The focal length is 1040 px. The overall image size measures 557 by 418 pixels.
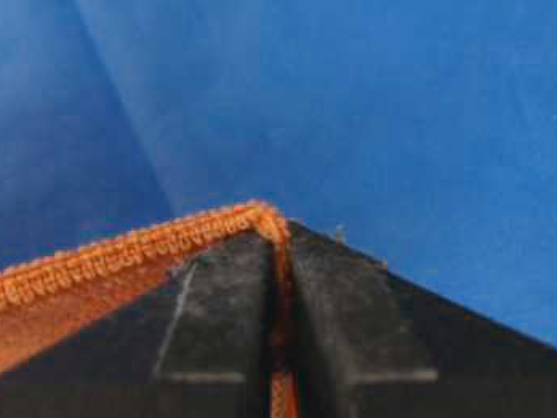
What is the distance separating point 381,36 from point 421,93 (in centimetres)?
2.5

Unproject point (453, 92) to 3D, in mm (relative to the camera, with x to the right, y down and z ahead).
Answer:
(57, -38, 342)

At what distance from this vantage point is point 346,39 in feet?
1.137

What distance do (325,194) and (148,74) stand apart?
2.78 inches

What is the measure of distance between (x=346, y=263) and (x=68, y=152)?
215 mm

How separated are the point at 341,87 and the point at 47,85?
0.096 metres

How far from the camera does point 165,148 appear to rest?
32.9 centimetres

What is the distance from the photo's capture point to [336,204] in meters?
0.325

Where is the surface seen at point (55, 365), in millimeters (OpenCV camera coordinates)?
(-19, 13, 89)

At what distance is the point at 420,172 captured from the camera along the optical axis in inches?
13.00

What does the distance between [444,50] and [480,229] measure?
6.4 centimetres

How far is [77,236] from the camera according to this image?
317 mm

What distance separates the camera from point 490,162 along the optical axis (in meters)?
0.333

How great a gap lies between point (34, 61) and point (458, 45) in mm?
140

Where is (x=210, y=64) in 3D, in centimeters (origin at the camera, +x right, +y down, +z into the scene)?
(-2.2, -4.7, 34.1)

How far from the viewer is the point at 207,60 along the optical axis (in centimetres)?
34.2

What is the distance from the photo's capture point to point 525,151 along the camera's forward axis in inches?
13.18

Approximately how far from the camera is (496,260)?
320 mm
